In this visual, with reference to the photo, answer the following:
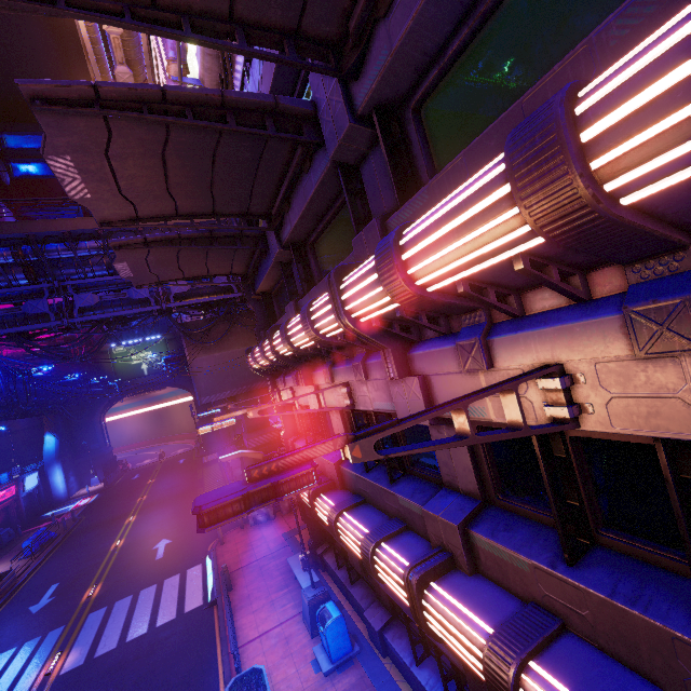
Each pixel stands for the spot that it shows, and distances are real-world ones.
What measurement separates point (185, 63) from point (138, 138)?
7012mm

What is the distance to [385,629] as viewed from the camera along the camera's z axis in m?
9.51

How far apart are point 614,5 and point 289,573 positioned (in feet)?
57.9

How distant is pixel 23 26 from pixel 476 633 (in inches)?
3361

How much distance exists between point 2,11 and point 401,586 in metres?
8.80

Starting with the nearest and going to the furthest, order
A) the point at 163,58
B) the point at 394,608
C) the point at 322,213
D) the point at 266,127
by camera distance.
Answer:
1. the point at 266,127
2. the point at 322,213
3. the point at 394,608
4. the point at 163,58

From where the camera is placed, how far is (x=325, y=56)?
4.99 meters

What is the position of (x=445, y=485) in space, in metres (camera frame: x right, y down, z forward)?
(1.74, 2.44, 6.02)

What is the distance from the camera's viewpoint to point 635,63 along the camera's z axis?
5.49 ft

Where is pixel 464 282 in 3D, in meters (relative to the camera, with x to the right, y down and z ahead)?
(1.15, -0.61, 3.34)

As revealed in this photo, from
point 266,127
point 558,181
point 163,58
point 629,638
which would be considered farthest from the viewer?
point 163,58

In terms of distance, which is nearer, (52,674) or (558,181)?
(558,181)

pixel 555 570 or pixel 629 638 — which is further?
pixel 555 570

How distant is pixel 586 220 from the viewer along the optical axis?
2.09 metres

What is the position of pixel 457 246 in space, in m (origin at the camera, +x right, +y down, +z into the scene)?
(0.95, -0.84, 2.93)

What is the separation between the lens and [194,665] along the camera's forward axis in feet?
36.7

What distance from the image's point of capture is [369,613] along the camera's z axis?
33.2 feet

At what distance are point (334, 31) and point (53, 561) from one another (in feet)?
108

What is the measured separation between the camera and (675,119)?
1.59 meters

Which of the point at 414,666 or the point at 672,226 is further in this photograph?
the point at 414,666

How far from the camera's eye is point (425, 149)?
499 cm

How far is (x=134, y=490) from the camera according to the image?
38000mm

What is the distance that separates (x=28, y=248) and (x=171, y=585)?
61.8 ft
